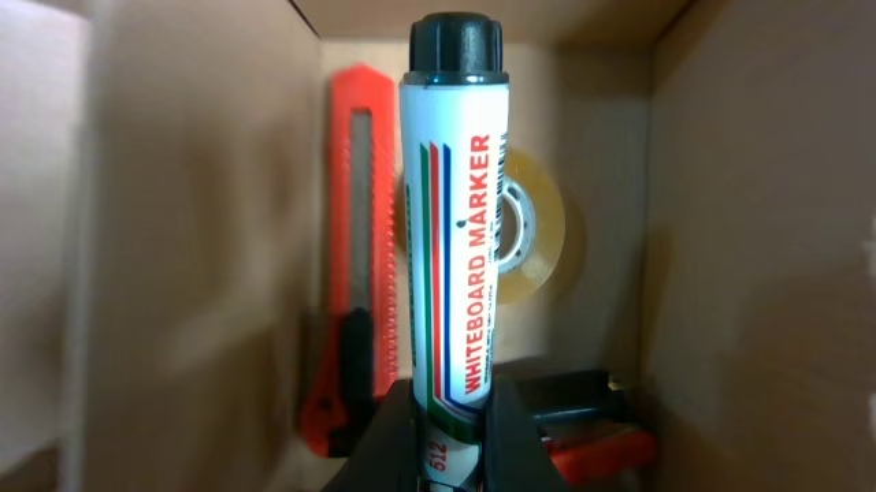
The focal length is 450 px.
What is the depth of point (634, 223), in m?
0.168
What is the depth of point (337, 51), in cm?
17.3
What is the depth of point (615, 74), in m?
0.168
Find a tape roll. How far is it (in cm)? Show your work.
Pixel: (534, 212)
Edge pixels: (529, 296), (536, 163)
Size in the image = √((536 − 529)² + (296 − 163)²) = 133 px
Actual size ≈ 4.9 cm
Depth = focal length × actual size ÷ size in the image = 450 × 4.9 ÷ 133 = 16.6 cm
